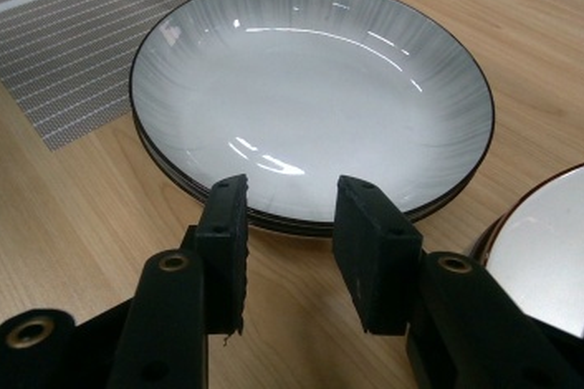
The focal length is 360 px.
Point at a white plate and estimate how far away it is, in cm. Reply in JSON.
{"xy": [301, 86], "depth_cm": 21.5}
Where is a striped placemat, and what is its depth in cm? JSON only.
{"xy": [58, 38], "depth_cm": 25.1}
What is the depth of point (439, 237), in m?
0.175
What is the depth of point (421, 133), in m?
0.191
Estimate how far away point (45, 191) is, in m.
0.182
